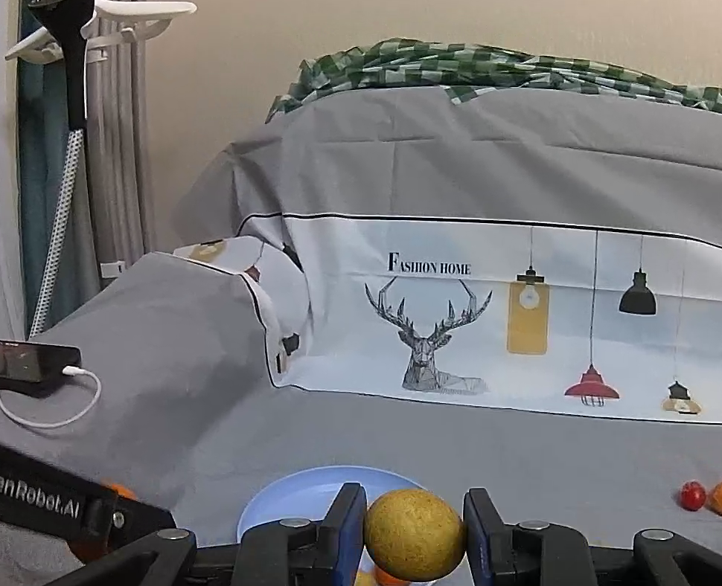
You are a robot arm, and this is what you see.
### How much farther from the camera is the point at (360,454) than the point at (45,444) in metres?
0.234

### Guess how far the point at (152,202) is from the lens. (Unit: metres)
1.237

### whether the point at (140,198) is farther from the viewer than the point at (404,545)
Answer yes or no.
Yes.

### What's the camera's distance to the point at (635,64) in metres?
0.859

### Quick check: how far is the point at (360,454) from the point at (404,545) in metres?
0.534

